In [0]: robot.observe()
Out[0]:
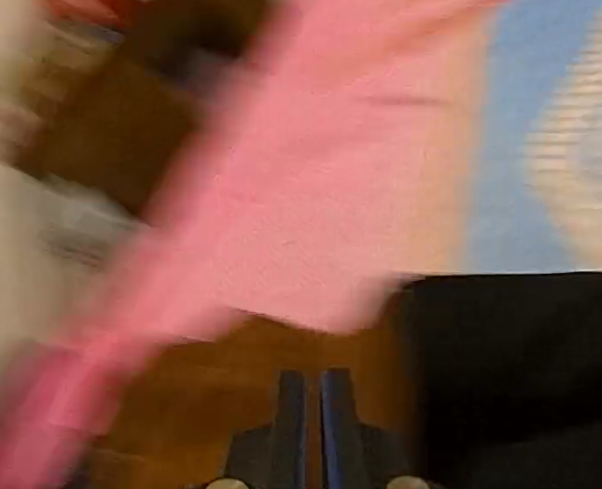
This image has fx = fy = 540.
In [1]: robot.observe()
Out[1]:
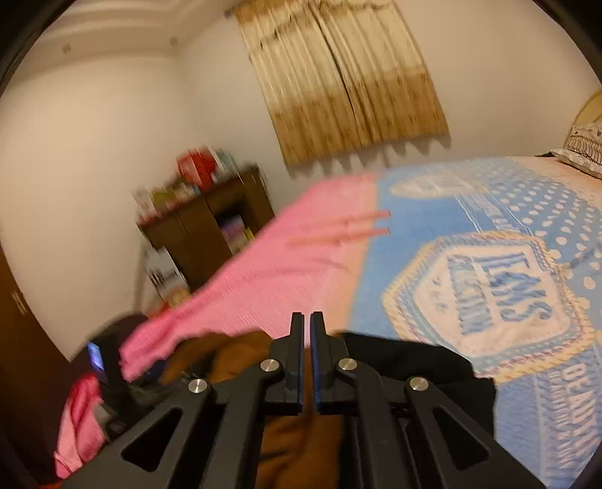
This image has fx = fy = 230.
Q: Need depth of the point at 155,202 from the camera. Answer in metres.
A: 1.550
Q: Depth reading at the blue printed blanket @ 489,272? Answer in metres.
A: 0.285
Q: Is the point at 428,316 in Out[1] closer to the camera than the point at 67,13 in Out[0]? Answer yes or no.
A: Yes.
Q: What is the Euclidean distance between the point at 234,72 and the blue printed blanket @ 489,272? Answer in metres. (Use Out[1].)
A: 2.625
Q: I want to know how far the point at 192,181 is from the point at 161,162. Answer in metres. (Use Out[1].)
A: 0.441
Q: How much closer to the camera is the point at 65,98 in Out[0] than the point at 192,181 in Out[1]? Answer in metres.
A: 0.373
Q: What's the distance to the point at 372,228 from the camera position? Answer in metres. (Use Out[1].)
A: 0.567
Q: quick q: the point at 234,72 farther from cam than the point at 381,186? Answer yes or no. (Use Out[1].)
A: Yes.
